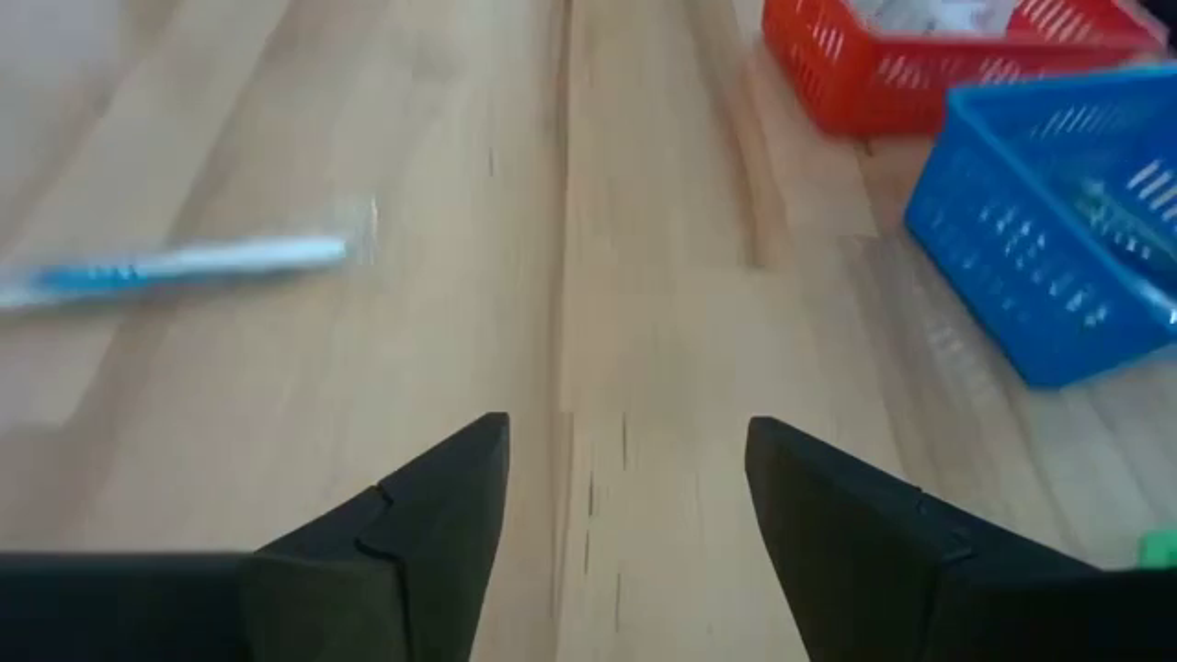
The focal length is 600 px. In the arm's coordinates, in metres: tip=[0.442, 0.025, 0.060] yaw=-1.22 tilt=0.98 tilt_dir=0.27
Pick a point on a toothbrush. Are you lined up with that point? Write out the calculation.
Toothbrush: pixel (184, 267)
Spot straight below the gripper: (592, 547)
Gap right in the picture ~ -0.132 m
Gap up in the picture ~ 0.079 m
Picture right, in the arm's axes = (cos(yaw), sin(yaw)) = (cos(-1.22), sin(-1.22)) = (0.344, -0.939)
Picture up, in the arm's axes = (-sin(yaw), cos(yaw)) = (0.939, 0.344)
Move = gap right * picture right + gap up * picture up = -0.132 * (0.344, -0.939) + 0.079 * (0.939, 0.344) = (0.029, 0.151) m
Target = tip + move = (0.442, 0.025) + (0.029, 0.151) = (0.471, 0.176) m
Length of the move = sqrt(0.029**2 + 0.151**2) = 0.154 m
Lined up (within 0.02 m)? 0.154 >= 0.02, so no
